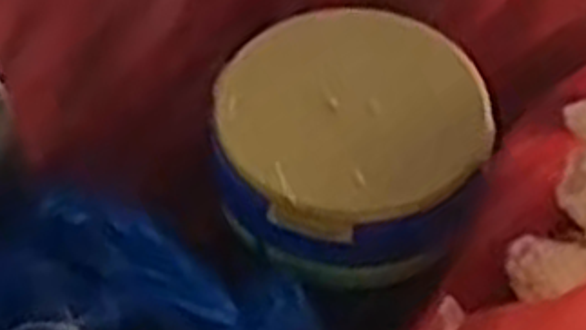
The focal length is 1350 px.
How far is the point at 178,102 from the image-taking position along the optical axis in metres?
0.701

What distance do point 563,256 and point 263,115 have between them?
144mm

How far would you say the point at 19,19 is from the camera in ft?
2.491

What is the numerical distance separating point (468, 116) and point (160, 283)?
157mm

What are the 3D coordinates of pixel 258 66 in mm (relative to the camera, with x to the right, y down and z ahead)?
(-16, -45, 612)

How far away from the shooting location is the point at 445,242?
1.953 feet

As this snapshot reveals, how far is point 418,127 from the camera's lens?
602 millimetres

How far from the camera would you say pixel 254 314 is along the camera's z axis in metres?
0.582

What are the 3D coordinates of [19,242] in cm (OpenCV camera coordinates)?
(-12.5, 3.5, 61.5)

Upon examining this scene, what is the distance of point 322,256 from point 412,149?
6.2cm

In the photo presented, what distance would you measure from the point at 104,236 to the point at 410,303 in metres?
0.142

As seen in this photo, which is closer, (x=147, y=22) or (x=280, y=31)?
(x=280, y=31)

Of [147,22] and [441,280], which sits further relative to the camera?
[147,22]

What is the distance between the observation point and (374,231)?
1.888 ft

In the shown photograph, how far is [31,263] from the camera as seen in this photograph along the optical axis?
2.003ft

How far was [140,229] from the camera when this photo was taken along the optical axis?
609mm

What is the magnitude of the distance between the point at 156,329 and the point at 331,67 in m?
0.142

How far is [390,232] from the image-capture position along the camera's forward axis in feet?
1.897

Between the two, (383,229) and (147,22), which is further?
(147,22)

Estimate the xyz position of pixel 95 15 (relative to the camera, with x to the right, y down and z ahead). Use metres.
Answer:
(-0.108, -0.082, 0.732)

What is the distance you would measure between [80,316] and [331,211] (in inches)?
4.80
